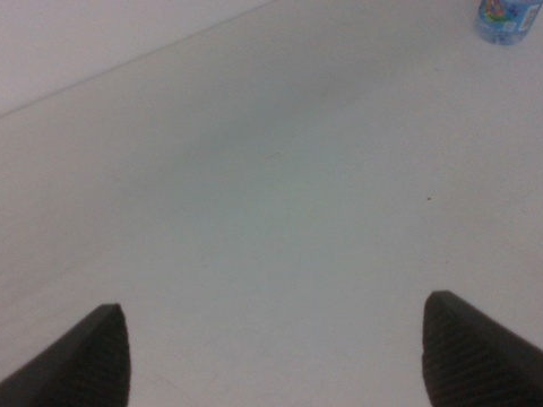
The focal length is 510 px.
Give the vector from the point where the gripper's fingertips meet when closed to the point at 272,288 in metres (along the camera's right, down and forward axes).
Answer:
(-0.003, 0.045, 0.325)

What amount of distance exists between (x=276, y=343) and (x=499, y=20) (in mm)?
454

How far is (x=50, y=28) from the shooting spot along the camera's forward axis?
526 mm

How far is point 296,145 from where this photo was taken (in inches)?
21.26

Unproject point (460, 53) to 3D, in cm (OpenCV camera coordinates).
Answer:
(22.8, -18.0, 62.0)

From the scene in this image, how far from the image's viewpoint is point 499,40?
2.021ft

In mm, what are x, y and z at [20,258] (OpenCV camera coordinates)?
(-227, 50, 466)

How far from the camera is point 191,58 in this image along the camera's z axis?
62.3 cm

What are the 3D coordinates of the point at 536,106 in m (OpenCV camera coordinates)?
(0.291, -0.106, 0.567)

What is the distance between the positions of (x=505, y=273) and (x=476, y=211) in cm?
6.6

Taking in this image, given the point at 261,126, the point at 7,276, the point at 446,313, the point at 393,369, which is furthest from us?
the point at 261,126

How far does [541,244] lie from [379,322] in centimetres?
17.2

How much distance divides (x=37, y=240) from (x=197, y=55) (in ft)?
0.952

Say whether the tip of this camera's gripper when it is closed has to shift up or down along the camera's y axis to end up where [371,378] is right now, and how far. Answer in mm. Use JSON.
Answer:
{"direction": "down", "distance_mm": 107}

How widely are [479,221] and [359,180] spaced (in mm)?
118

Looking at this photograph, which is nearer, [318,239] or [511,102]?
[318,239]

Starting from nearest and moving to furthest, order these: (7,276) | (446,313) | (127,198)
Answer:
1. (446,313)
2. (7,276)
3. (127,198)

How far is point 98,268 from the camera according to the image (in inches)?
18.04

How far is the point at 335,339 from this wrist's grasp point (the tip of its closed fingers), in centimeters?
31.3

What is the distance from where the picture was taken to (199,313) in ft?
1.415

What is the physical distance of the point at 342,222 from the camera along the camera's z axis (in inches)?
19.02

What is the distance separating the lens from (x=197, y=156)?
0.533 meters

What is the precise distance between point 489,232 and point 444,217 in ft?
0.137

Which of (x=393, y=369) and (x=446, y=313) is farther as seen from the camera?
(x=393, y=369)

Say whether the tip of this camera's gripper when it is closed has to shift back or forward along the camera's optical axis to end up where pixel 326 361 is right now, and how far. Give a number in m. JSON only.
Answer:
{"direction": "forward", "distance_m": 0.288}

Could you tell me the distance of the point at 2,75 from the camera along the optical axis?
532 millimetres

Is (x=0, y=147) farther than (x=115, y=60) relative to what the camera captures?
No
